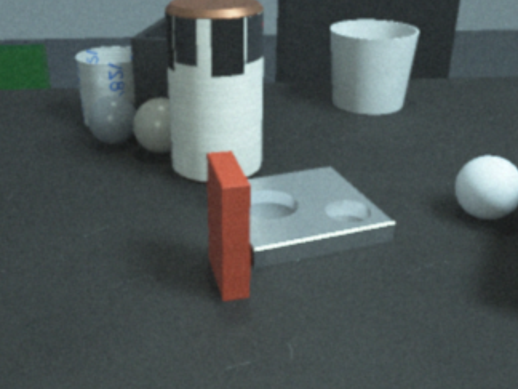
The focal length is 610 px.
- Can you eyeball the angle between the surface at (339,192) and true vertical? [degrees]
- approx. 88°
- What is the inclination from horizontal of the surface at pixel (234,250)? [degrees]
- approx. 90°
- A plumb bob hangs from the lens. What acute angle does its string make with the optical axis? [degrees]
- approx. 62°
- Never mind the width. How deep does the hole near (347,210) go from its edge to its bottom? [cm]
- approx. 1 centimeter
